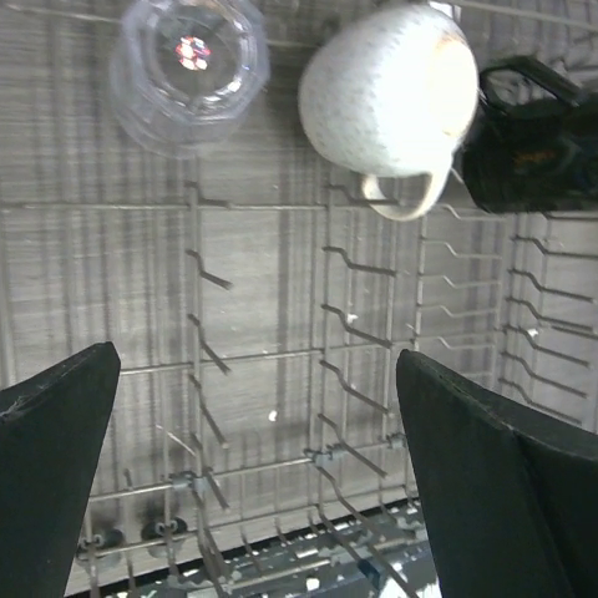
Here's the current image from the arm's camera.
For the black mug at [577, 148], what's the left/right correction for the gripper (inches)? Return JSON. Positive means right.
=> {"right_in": 7.8}
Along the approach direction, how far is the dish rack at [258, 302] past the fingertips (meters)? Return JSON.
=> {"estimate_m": 0.163}
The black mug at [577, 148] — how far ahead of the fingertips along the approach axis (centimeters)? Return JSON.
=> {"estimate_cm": 18.5}
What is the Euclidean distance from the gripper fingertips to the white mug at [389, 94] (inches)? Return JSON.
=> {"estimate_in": 7.1}
